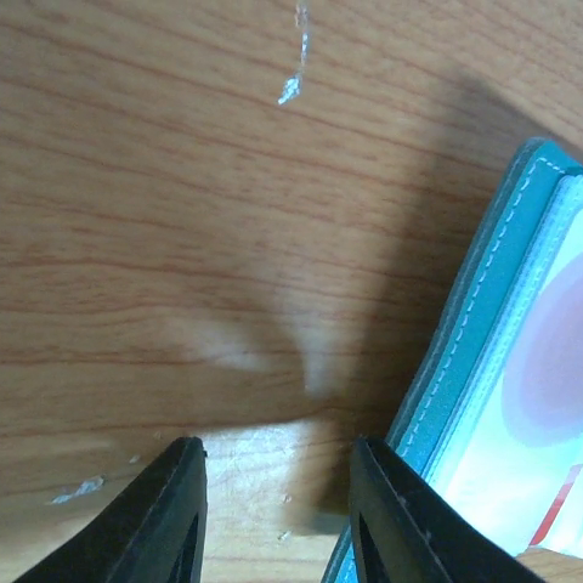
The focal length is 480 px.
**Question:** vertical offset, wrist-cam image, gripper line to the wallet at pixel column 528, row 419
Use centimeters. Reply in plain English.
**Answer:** According to the wrist camera, the wallet sits relative to the claw's center line at 0.1 cm up.

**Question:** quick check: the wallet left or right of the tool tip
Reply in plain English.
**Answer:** Compared with the jaws, the wallet is off to the right.

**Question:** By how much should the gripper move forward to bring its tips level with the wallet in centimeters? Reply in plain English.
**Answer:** Counting only the direction the gripper points, the wallet is ahead of the jaw tips by 1.4 cm.

